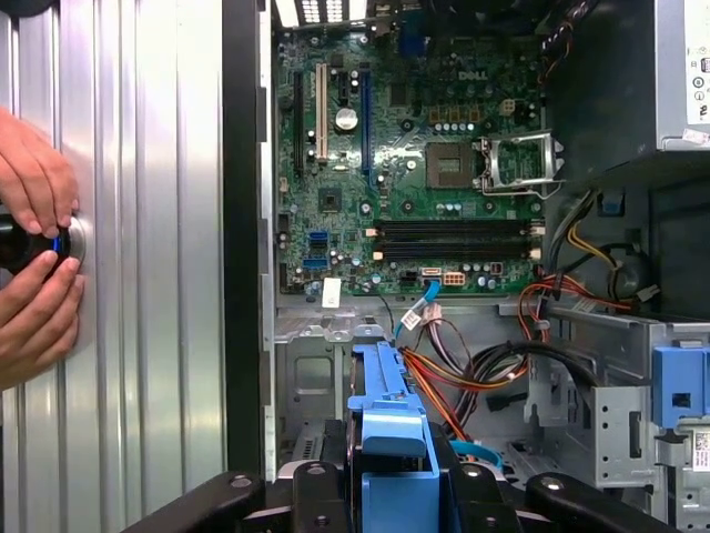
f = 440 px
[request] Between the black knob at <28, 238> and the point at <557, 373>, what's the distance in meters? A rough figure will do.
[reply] 0.46
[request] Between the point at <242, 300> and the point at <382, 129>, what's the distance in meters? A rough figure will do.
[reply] 0.23
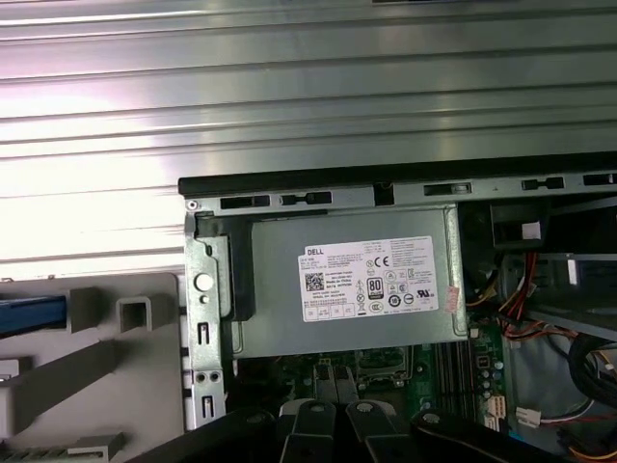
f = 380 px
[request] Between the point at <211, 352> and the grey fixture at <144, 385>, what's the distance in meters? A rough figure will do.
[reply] 0.21
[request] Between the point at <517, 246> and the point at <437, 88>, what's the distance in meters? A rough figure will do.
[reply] 0.23
